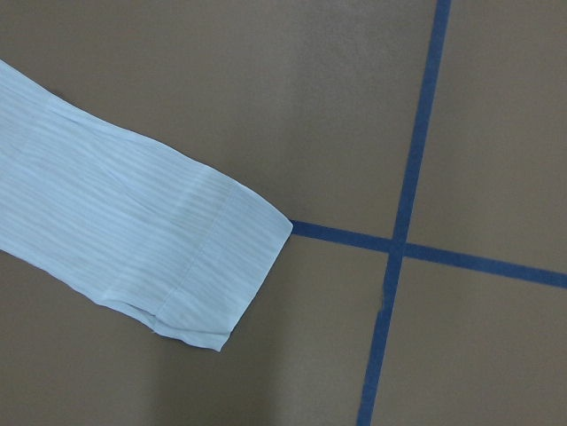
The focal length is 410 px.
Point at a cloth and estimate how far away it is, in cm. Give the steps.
Location: (170, 244)
Opposite edges: (73, 288), (149, 139)
Apparent span = √((149 - 73)² + (288 - 139)²) = 167 px
Real span ≈ 12.1 cm
Depth = focal length · real span / apparent span = 410 · 12.1 / 167 = 29.7 cm
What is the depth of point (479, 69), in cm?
29.0
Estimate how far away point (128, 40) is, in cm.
30.1
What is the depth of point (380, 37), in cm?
29.3
